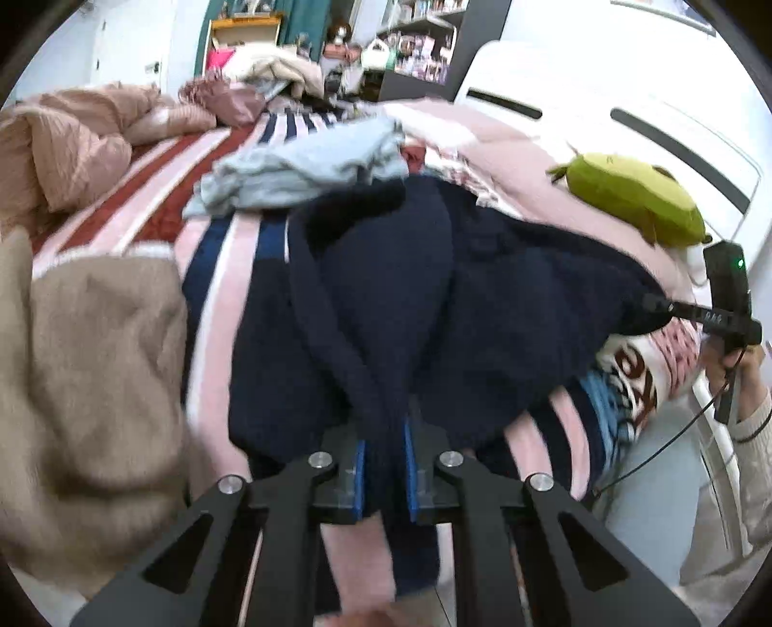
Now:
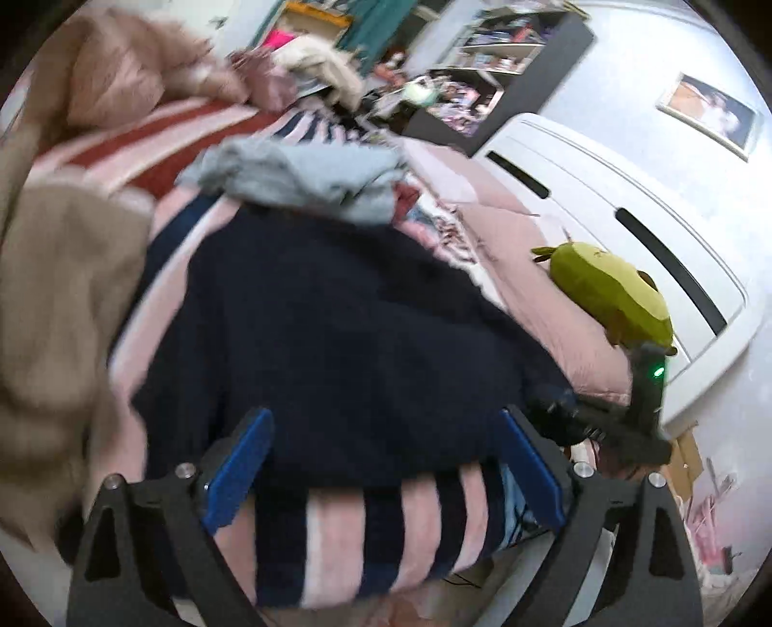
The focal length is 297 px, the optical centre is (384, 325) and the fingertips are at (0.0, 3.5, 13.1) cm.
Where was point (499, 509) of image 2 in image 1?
[595, 432]
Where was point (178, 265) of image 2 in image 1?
[221, 289]
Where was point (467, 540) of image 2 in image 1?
[575, 470]
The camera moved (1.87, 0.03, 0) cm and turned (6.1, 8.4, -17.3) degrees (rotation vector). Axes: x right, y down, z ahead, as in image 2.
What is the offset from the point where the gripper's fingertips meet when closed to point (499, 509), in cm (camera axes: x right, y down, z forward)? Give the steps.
Match in image 1: (595, 432)
Lens distortion: too large to triangulate
Depth ≈ 22.8 cm
Right of the camera ≈ 10.9 cm
Down from the camera ≈ 17.6 cm
Offset = (right, down, depth) - fingertips = (10.9, 17.6, 22.8) - (0.0, 3.5, 13.1) = (10.9, 14.1, 9.7) cm
If I closed now, would that point be between the fingertips? no
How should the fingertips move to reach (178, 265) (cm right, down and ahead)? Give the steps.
Match in image 1: (221, 289)
Lens distortion: too large to triangulate
Depth ≈ 21.6 cm
Right of the camera ≈ -18.6 cm
Down from the camera ≈ -5.5 cm
Offset = (right, down, depth) - fingertips = (-18.6, -5.5, 21.6) - (0.0, 3.5, 13.1) = (-18.6, -9.0, 8.5) cm
If I closed now, would that point be between the fingertips? no
